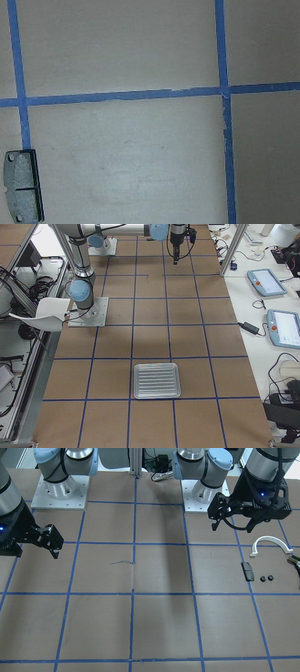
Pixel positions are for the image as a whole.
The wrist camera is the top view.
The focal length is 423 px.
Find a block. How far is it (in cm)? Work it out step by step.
Location: (24, 188)
Endpoints: (6, 189), (39, 184)
Apparent span = √((39 − 6)² + (189 − 184)²) = 33 px
Actual span ≈ 4.1 cm
Distance from the camera = focal length × actual span ÷ apparent span = 423 × 4.1 ÷ 33 = 52.6 cm
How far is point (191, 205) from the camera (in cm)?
51.2
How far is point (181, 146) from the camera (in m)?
0.506
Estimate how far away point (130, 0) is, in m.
0.489
